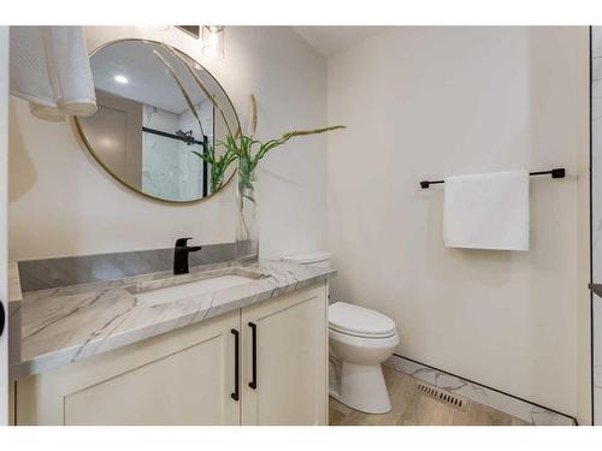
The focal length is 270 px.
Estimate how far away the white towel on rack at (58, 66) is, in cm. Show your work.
Endpoints: (53, 26), (53, 118)
Actual span ~ 20.8 cm
Apparent span = 118 - 26 = 92 px
Distance from the camera = focal length * actual span / apparent span = 270 * 20.8 / 92 = 61.0 cm
